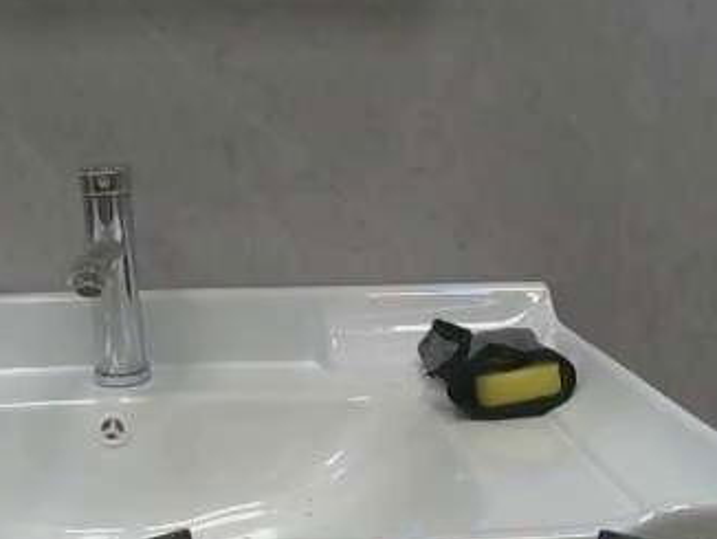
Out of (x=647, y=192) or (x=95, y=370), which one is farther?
(x=647, y=192)

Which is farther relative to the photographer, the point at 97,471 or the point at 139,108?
the point at 139,108

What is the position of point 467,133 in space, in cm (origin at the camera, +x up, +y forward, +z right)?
(12.8, 83.2, 10.3)

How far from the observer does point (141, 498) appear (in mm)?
701

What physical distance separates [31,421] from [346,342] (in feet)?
0.933

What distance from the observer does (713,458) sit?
0.479 meters

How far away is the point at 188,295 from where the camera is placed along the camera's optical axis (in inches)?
31.88

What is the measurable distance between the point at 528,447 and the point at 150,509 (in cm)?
31.9

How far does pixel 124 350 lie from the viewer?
749mm

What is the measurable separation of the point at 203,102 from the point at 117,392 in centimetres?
27.5

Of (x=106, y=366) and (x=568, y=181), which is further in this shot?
(x=568, y=181)

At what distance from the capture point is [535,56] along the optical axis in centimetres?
82.7

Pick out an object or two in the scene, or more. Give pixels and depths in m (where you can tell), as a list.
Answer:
- tap (113,276)
- towel (502,372): 0.653 m

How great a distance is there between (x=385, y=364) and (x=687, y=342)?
332 millimetres

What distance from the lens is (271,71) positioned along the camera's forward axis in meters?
0.804

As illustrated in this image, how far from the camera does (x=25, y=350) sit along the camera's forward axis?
78.6cm

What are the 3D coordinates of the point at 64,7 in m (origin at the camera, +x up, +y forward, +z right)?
(0.230, 0.778, -0.259)

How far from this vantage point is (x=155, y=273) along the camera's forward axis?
2.695 ft
